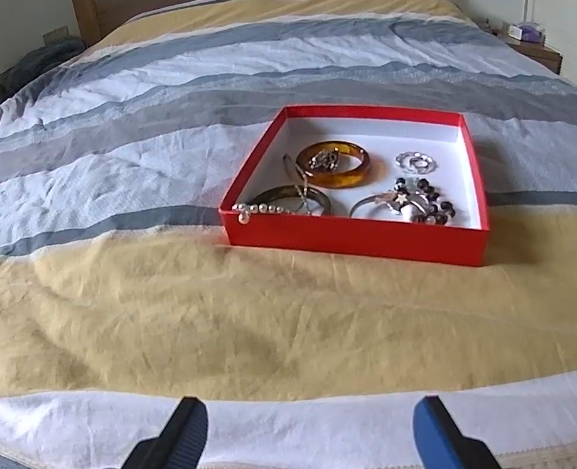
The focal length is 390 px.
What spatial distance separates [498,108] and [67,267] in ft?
1.890

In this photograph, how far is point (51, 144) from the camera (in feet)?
1.962

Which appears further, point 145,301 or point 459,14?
point 459,14

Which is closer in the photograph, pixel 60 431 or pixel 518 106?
pixel 60 431

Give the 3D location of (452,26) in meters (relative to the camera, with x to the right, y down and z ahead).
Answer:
(0.529, -0.729, 1.087)

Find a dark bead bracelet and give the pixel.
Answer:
[433,204]

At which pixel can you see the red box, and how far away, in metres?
(353, 241), 0.278 metres

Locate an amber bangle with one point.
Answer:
[334,165]

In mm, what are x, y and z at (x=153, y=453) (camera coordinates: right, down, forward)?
(-33, 50, 76)

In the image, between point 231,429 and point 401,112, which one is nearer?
point 231,429

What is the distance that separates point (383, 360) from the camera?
0.213 meters

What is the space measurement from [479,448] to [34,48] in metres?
2.455

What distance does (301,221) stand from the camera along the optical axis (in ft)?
0.922

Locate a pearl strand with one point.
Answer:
(264, 209)

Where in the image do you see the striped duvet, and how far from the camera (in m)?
(128, 311), 0.260 m

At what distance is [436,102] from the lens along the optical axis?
50.4 centimetres

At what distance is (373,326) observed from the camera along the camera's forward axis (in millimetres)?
230

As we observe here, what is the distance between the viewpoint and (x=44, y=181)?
1.545 ft

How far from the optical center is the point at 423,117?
40.0 cm

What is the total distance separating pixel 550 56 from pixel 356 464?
1982 mm

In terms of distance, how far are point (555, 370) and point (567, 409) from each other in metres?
0.030

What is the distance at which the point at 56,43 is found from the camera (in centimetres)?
162.2
